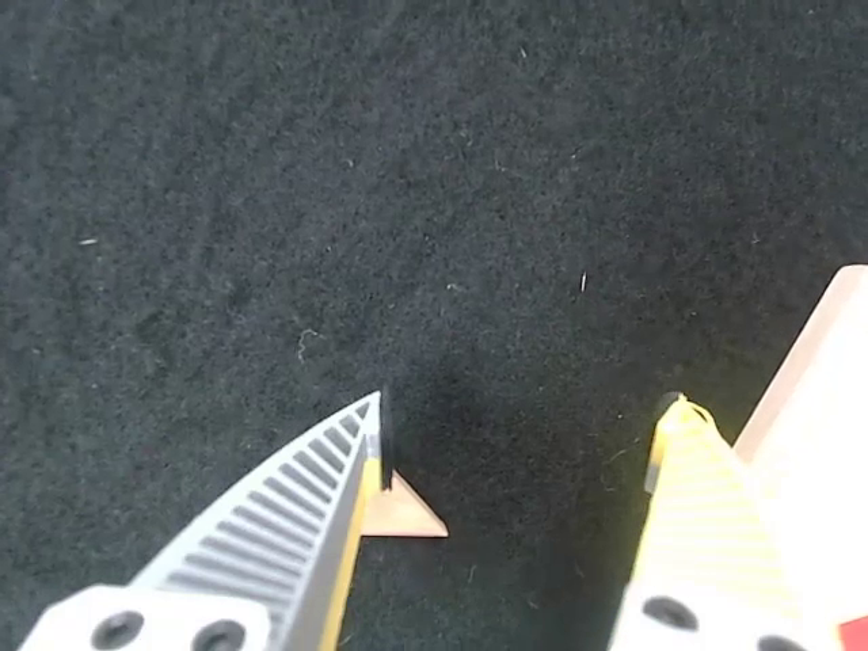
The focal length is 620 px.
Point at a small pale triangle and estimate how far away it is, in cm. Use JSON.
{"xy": [403, 513], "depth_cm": 14.5}
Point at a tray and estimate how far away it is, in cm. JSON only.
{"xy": [827, 393], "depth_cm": 15.2}
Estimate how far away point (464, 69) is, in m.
0.143
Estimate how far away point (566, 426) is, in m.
0.150
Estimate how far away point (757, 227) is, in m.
0.152
